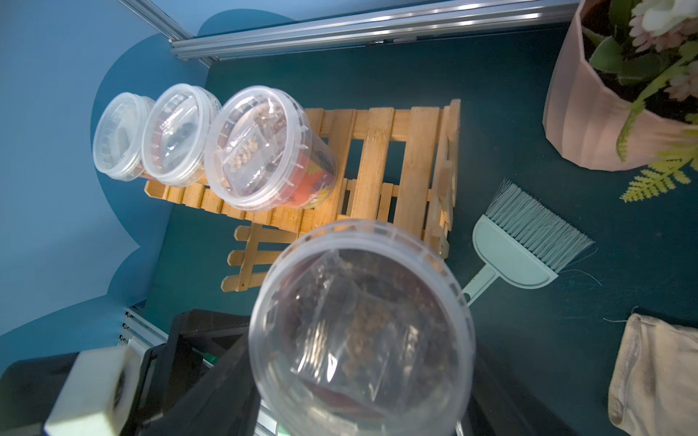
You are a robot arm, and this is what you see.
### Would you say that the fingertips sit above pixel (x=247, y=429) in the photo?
Yes.

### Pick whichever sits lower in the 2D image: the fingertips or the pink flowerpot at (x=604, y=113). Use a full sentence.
In the 2D image, the fingertips appear lower than the pink flowerpot at (x=604, y=113).

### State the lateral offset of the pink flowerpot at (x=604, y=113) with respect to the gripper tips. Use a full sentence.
The TCP must translate sideways to align with the pink flowerpot at (x=604, y=113), by 24.1 cm to the right.

